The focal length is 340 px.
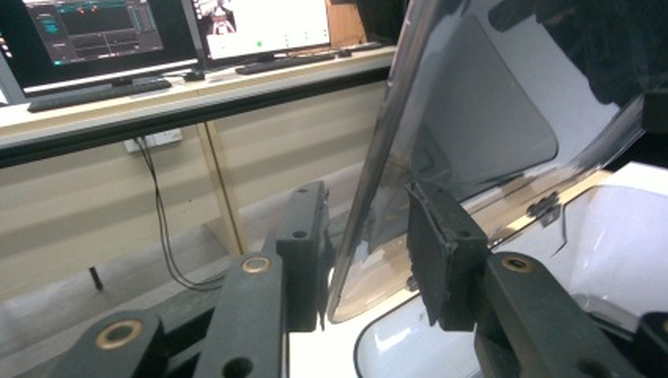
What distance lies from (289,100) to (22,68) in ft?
3.215

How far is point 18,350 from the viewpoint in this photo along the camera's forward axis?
3.905ft

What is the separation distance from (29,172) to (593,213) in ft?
4.222

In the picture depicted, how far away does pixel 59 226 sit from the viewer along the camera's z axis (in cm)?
105.4

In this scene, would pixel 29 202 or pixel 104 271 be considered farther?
pixel 104 271

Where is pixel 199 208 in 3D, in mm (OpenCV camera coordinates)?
(-512, 73, 1293)

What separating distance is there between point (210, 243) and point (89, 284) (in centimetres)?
51.6

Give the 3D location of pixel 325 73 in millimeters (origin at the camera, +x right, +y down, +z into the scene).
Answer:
(-30, -369, 1086)

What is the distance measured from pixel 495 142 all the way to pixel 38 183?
1.255m

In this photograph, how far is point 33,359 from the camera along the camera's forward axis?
1149 mm

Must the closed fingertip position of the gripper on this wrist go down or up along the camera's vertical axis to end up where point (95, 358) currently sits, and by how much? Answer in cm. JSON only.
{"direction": "down", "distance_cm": 1.8}

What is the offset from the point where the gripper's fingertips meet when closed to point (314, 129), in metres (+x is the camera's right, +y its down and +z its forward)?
(-0.097, -0.263, 1.361)

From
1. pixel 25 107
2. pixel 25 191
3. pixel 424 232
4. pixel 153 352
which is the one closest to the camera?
pixel 153 352

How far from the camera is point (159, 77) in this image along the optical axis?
4.558 ft

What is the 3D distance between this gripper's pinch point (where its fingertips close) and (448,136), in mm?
42

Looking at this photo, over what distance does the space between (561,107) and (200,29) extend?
4.975 feet

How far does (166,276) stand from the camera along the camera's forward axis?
4.760 feet

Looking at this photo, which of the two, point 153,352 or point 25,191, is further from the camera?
point 25,191

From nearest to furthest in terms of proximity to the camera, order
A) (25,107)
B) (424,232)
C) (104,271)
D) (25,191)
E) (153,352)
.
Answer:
(153,352), (424,232), (25,191), (25,107), (104,271)

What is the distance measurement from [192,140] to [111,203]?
1.088 feet

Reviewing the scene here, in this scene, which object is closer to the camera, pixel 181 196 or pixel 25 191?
pixel 25 191

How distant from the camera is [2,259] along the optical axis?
3.294ft

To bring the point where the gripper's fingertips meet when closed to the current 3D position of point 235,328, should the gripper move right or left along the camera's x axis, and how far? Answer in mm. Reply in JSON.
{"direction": "left", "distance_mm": 25}

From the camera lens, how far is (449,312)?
0.261 ft

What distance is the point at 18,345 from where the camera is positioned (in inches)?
47.58

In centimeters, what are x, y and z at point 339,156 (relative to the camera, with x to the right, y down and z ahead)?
(2.3, -15.2, 159.7)

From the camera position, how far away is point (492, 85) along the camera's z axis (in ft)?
0.404
